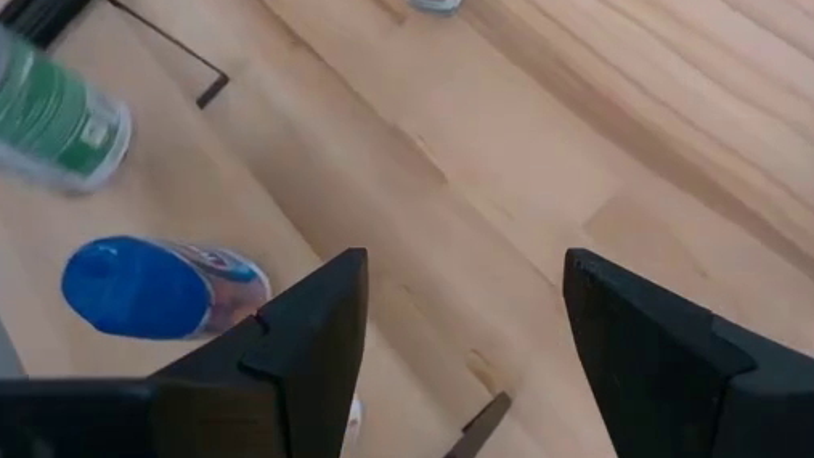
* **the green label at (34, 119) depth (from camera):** 25.2 cm.
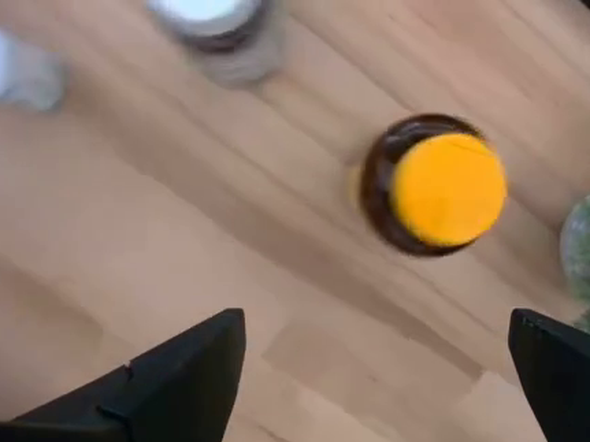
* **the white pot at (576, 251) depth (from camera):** 26.4 cm.
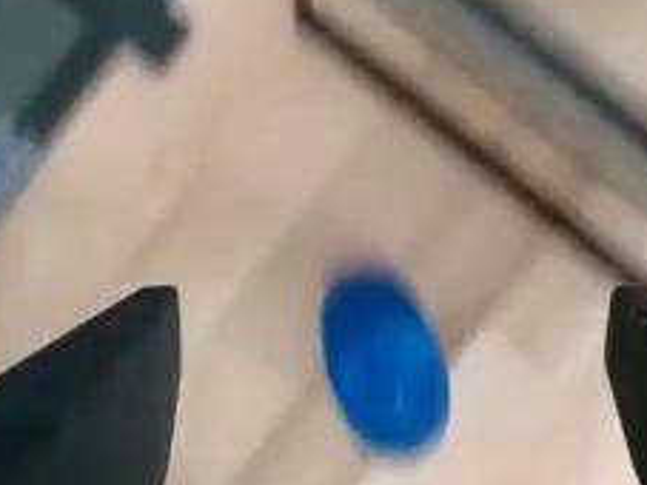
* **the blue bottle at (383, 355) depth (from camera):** 30.9 cm.
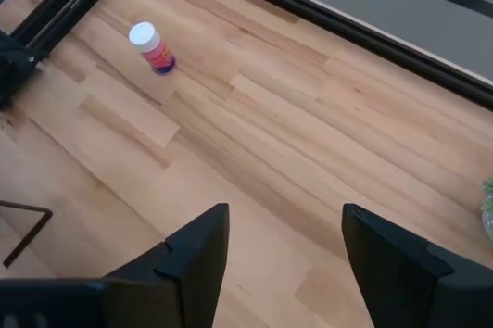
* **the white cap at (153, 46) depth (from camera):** 42.7 cm.
